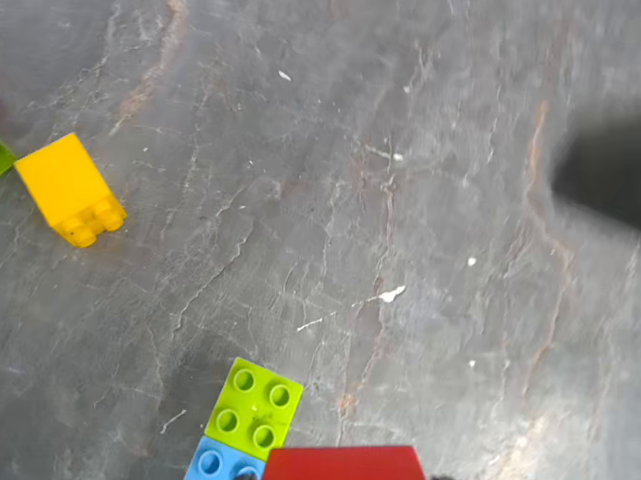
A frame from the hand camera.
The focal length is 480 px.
Q1. After a horizontal flip of the picture, would the yellow brick near (64, 182) sit further to the left or right than the blue lego brick near (217, 463)?
A1. Right.

Q2. When swapping the blue lego brick near (217, 463) and the yellow brick near (64, 182), which object travels toward the left of the frame: the yellow brick near (64, 182) or the blue lego brick near (217, 463)?
A2. The blue lego brick.

